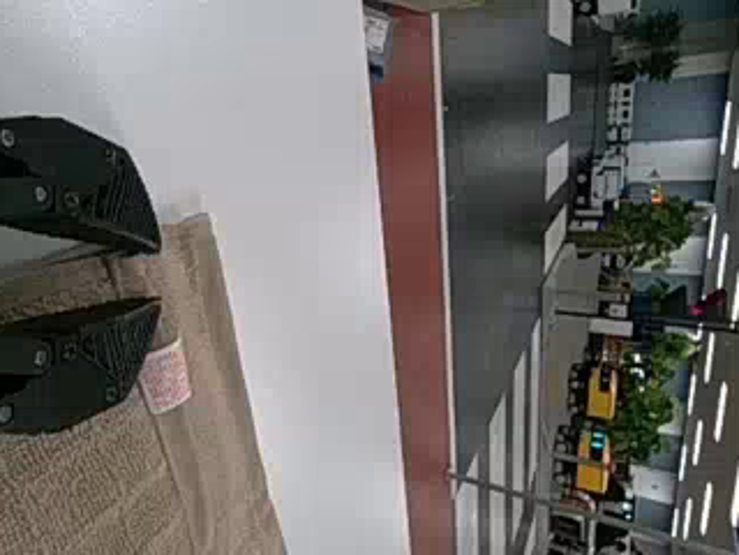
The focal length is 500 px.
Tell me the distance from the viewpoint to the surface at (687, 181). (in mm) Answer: 12196 millimeters
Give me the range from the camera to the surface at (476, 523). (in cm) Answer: 424.5 centimeters
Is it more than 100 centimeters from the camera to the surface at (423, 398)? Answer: Yes
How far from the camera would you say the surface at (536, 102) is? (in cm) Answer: 530.8 centimeters
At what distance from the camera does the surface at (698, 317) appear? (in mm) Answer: 5744 millimeters
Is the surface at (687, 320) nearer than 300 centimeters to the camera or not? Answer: No
